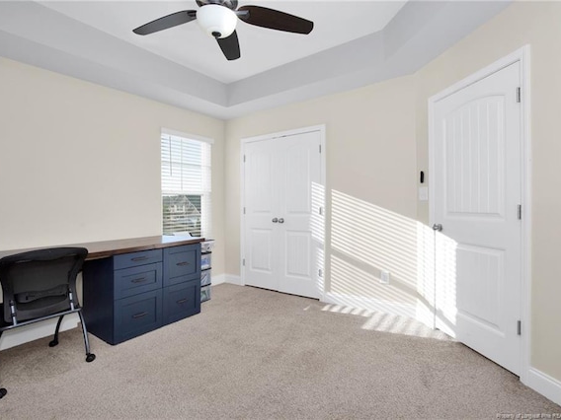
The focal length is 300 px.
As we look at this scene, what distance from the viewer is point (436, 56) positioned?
8.52 ft

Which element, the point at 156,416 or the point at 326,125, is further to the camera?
the point at 326,125

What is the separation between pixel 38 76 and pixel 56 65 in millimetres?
208

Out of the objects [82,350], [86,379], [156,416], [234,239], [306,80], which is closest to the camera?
[156,416]

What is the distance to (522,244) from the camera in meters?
1.88

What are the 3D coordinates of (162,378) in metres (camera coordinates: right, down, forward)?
(-0.79, 1.12, 2.02)

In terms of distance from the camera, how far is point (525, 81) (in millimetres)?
1835

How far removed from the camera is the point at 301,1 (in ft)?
7.55

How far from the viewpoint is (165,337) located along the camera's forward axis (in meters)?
2.64

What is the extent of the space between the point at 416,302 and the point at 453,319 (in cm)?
48

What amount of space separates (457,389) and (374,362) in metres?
0.53

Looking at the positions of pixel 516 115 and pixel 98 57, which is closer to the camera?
pixel 516 115

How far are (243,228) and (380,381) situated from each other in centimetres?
280

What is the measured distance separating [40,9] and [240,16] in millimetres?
1645

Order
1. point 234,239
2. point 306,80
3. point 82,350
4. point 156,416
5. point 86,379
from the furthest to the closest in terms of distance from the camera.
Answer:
point 234,239 > point 306,80 > point 82,350 > point 86,379 > point 156,416

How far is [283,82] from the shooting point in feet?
11.1

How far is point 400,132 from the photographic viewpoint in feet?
9.92

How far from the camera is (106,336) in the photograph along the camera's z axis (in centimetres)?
257

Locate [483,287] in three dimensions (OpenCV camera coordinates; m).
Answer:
(1.50, 0.57, 2.20)

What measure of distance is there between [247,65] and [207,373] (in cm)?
303

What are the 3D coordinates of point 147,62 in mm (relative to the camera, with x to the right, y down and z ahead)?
(-1322, -1472, 3019)

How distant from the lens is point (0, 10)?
84.1 inches
